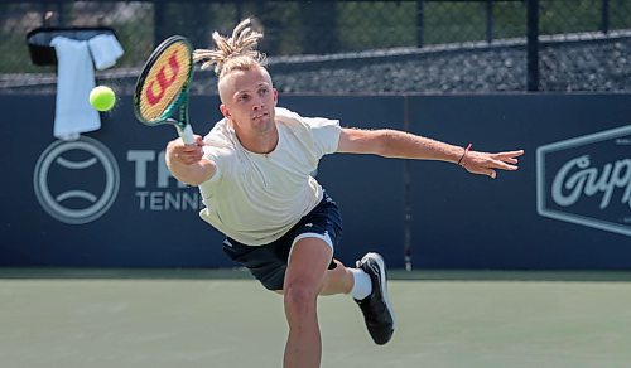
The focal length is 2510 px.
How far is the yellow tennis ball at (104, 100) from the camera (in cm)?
844.5
